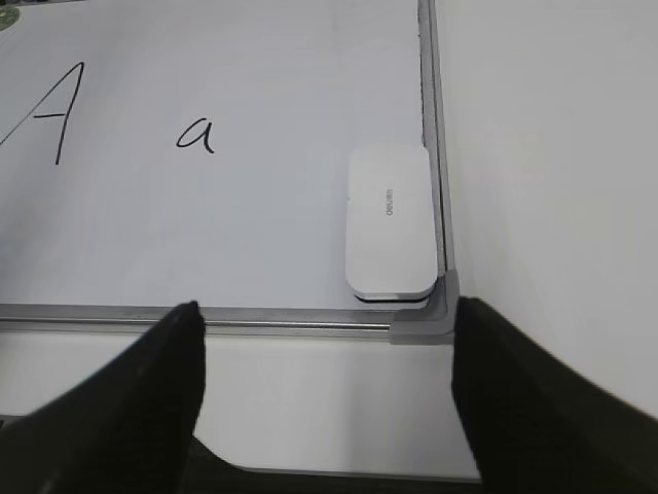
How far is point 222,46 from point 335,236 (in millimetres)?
275

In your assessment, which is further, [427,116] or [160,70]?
[160,70]

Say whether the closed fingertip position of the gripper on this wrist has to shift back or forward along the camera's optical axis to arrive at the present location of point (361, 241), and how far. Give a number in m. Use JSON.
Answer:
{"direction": "forward", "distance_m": 0.224}

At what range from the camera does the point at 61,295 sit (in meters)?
0.39

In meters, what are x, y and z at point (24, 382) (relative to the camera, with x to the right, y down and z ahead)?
(-0.217, 0.109, 0.359)

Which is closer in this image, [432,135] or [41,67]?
[432,135]

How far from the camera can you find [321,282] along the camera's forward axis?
36.6 cm

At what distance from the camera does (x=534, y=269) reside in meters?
0.35

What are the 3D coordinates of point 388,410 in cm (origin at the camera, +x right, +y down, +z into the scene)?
(3.5, 11.4, 31.7)

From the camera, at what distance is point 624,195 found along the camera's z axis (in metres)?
0.38

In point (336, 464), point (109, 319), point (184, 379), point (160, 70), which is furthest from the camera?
point (160, 70)

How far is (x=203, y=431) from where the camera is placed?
325 mm

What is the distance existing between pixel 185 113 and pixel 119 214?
4.77 inches

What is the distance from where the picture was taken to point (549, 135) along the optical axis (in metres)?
0.42

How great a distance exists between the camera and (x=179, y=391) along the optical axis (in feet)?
0.34

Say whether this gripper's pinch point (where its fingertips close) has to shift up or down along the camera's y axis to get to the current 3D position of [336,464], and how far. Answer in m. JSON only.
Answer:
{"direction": "down", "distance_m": 0.116}

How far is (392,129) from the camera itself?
0.44 meters

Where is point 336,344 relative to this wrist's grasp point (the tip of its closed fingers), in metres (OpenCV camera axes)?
(0.005, 0.054, 0.223)

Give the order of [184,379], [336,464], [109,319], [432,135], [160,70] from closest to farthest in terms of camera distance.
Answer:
[184,379] → [336,464] → [109,319] → [432,135] → [160,70]

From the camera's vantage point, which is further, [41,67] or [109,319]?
[41,67]

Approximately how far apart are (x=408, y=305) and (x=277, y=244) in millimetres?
114

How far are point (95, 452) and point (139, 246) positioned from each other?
36.0 centimetres

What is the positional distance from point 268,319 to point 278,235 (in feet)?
0.24

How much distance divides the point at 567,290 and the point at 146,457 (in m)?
0.32

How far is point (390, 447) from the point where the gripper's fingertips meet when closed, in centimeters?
21.6

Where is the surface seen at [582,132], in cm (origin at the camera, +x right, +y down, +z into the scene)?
(20.4, -7.8, 41.4)

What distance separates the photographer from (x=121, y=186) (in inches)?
17.48
